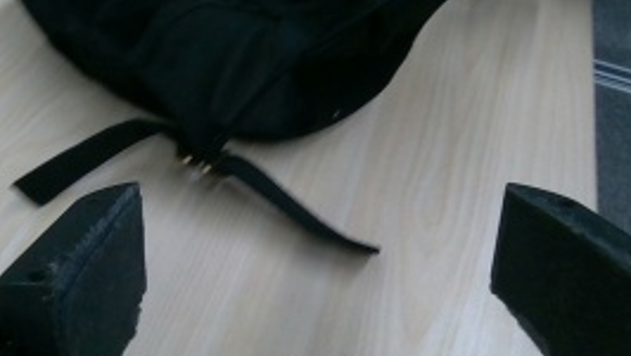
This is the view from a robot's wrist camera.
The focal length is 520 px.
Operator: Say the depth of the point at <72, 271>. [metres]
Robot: 0.068 m.
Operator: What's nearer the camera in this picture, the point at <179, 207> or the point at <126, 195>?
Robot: The point at <126, 195>.
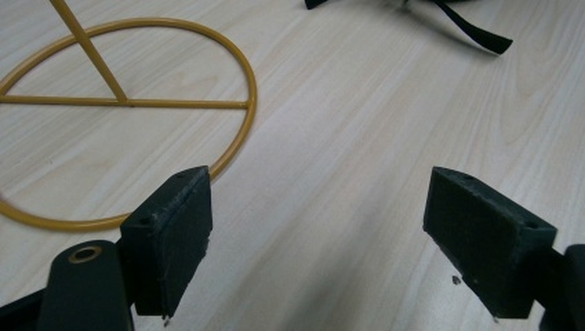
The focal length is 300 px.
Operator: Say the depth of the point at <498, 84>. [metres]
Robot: 0.191 m.
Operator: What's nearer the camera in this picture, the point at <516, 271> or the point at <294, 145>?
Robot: The point at <516, 271>.
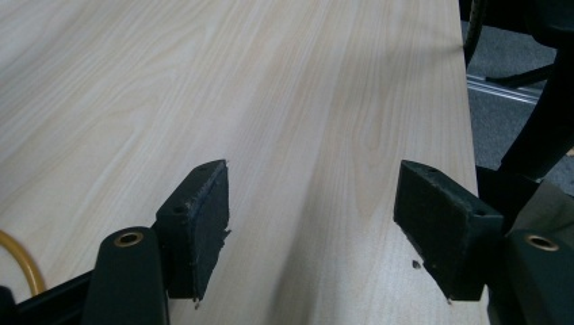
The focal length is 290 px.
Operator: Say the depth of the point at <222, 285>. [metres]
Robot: 0.150 m.
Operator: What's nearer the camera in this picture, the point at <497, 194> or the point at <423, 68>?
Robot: The point at <423, 68>.
